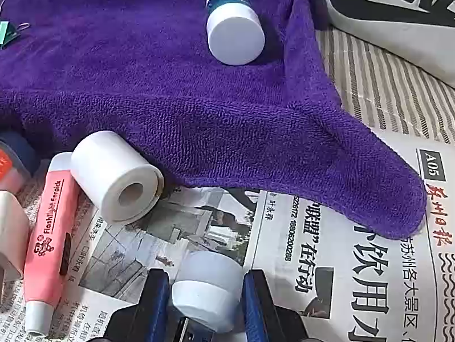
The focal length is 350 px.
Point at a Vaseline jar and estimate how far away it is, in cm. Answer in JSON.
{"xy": [0, 164], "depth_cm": 14.5}
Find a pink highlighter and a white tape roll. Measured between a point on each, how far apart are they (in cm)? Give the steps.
Pink highlighter: at (51, 244), depth ≈ 12.6 cm
White tape roll: at (117, 175), depth ≈ 12.8 cm
Gap in the image plane ≈ 3.7 cm
Depth gap = 12.8 - 12.6 = 0.2 cm
Total distance = sqrt(gap in the image plane^2 + depth gap^2) = sqrt(3.7^2 + 0.2^2) = 3.7 cm
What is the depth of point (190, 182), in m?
0.155
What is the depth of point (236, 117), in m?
0.134
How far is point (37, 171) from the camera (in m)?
0.167
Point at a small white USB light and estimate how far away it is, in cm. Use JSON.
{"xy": [208, 289], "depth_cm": 10.5}
